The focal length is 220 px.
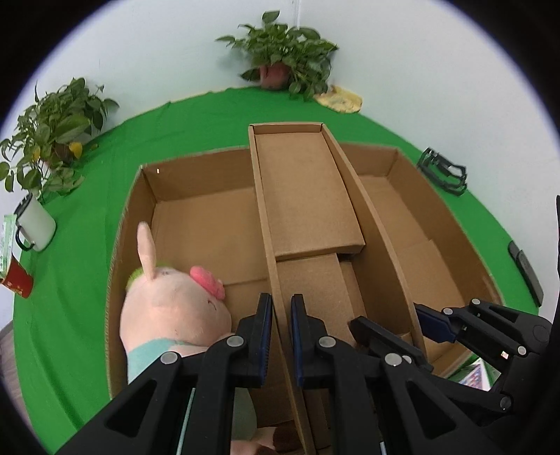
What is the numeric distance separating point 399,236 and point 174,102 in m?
0.940

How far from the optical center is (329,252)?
0.136 metres

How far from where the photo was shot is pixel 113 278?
143 millimetres

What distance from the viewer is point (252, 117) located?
21.55 inches

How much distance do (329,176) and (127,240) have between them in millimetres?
205

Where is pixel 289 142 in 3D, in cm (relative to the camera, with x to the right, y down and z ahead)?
(0.7, -8.4, 17.2)

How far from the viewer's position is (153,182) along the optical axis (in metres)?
0.272

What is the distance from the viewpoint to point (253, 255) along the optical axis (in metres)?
0.251

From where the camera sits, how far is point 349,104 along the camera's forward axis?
2.212ft

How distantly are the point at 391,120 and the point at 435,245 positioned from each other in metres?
0.520

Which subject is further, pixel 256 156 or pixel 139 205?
pixel 139 205

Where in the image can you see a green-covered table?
(87,280)

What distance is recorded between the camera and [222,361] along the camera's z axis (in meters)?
0.061

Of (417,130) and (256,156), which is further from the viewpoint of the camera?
(417,130)

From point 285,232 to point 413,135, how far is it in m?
0.662

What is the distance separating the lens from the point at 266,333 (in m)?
0.081

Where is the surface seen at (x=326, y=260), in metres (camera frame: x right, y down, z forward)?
(0.028, 0.013, 0.135)

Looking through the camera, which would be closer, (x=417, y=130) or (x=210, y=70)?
(x=417, y=130)
